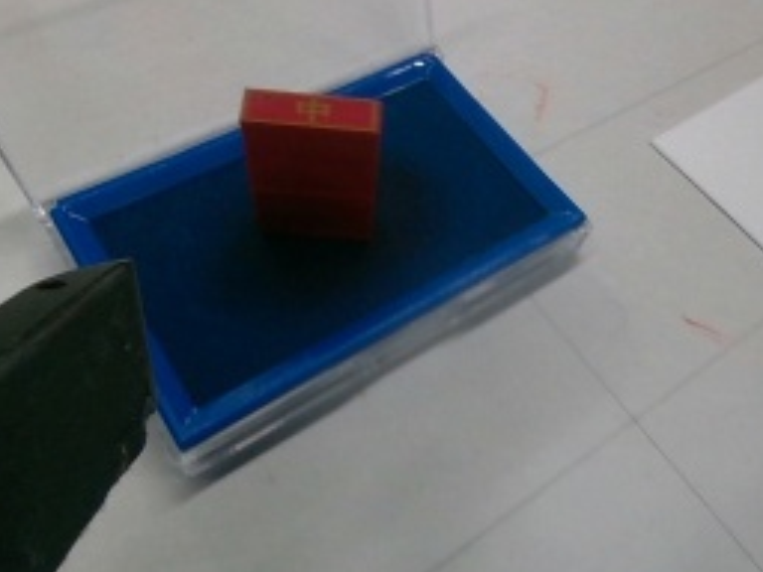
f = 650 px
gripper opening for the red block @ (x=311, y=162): 3.4 centimeters
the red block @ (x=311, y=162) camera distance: 16.3 centimeters
